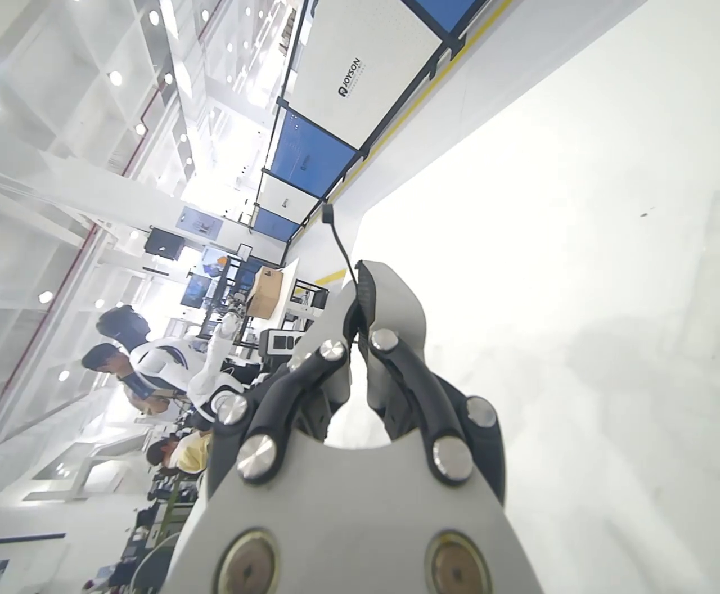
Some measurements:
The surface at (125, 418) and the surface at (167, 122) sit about 4.8 m from each other.
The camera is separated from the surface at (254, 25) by 4.0 m.
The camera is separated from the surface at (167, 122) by 4.1 m.
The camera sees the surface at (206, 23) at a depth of 3.8 m.
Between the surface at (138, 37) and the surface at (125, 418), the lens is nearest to the surface at (138, 37).
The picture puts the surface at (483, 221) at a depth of 0.3 m.
